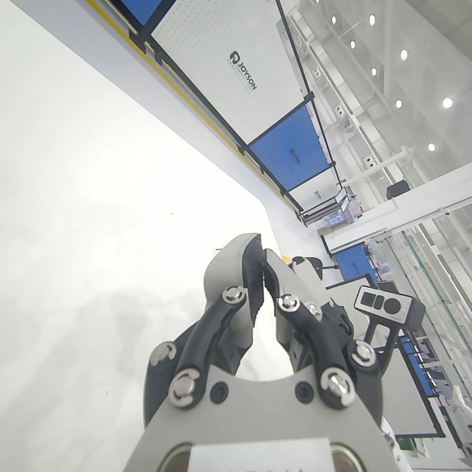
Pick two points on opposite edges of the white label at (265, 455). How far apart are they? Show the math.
Real size ≈ 3.4 cm
Opposite edges: (190, 455), (330, 455)
Apparent size = 330 - 190 = 140 px
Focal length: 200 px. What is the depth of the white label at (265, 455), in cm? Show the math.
Depth = focal length · real size / apparent size = 200 · 3.4 / 140 = 4.9 cm
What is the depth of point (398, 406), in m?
0.727
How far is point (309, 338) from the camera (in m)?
0.073
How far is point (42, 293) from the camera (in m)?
0.164
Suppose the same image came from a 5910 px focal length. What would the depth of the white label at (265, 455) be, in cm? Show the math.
Depth = focal length · real size / apparent size = 5910 · 3.4 / 140 = 143.5 cm
